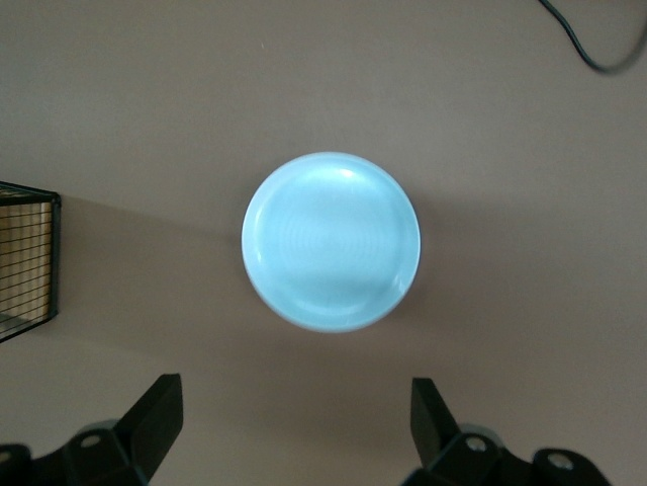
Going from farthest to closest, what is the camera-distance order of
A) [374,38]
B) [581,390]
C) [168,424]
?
1. [581,390]
2. [374,38]
3. [168,424]

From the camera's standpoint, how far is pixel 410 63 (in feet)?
1.229

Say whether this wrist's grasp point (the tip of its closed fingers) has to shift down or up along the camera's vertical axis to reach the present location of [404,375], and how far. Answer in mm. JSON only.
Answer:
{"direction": "down", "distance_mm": 86}

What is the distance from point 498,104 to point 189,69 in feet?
1.024

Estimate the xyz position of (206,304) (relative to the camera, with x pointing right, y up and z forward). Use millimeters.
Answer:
(-138, -69, 452)

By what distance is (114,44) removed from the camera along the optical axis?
1.340 ft

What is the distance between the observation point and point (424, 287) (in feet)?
1.360

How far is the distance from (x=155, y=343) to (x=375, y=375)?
26.6 cm

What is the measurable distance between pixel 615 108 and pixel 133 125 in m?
0.480

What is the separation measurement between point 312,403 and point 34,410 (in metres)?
0.378

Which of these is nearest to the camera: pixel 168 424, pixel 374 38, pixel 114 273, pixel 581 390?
pixel 168 424

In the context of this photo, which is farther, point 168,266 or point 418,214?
point 168,266

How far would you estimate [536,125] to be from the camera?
0.369m

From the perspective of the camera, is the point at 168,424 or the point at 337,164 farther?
the point at 337,164

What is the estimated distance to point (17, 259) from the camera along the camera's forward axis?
1.376 ft

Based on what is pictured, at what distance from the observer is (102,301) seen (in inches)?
18.51

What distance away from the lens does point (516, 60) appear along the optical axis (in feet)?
1.186

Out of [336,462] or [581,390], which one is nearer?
[581,390]

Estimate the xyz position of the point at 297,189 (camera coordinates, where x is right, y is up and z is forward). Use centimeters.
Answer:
(-3.0, 5.7, 40.7)

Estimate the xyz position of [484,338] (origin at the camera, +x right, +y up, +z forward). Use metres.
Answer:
(0.169, -0.100, 0.416)

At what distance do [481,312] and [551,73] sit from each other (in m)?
0.240

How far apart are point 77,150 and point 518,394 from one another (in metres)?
0.558

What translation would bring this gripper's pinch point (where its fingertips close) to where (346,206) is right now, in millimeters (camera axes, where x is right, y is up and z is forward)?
(32, 99, 241)

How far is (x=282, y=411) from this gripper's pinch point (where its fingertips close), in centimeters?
33.5

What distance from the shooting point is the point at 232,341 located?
0.457 metres

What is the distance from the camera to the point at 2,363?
0.508 m

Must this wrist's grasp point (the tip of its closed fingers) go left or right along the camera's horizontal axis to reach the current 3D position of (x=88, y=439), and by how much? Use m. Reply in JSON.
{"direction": "left", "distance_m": 0.054}
